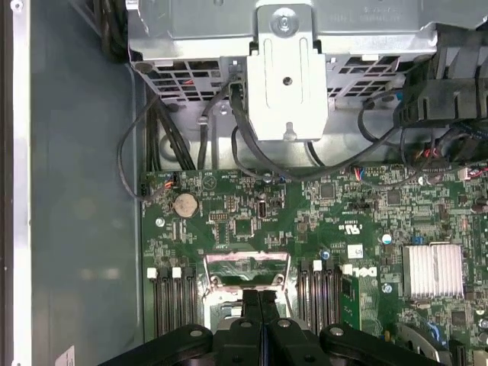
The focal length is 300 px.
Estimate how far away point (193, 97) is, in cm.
26.0
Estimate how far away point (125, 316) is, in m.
0.228
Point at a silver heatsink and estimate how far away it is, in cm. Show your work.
Position in the image: (432, 267)
Opposite edges: (403, 272), (461, 270)
Span in pixels = √((461 − 403)² + (272 − 270)²) = 58 px
Physical span ≈ 4.7 cm
Distance from the camera = focal length × physical span ÷ span in pixels = 300 × 4.7 ÷ 58 = 24.3 cm
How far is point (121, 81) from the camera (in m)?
0.233
